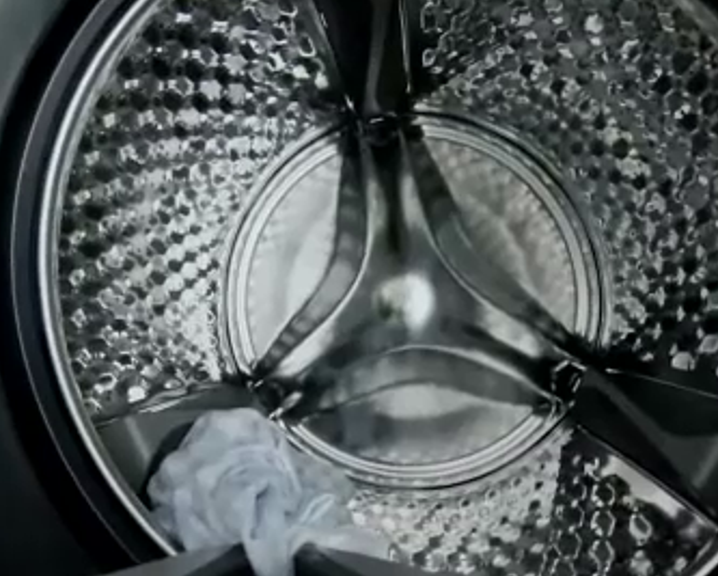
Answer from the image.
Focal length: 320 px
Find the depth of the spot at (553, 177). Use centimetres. 45.7 cm
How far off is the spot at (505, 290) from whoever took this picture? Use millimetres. 450 mm
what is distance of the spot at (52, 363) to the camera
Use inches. 4.2 in
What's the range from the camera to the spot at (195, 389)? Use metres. 0.355 m
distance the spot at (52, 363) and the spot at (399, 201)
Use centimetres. 45.0 cm
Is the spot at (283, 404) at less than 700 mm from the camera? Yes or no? yes
